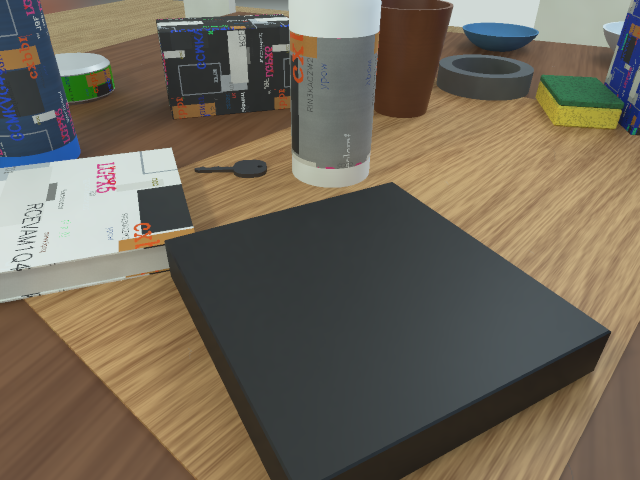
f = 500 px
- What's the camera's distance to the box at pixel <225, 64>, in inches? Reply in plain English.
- Somewhere near 18.5 in.
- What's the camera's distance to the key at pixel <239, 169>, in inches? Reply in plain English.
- Somewhere near 14.9 in.
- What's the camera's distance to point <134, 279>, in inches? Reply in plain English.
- Somewhere near 10.6 in.
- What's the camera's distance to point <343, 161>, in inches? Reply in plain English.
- Somewhere near 13.9 in.
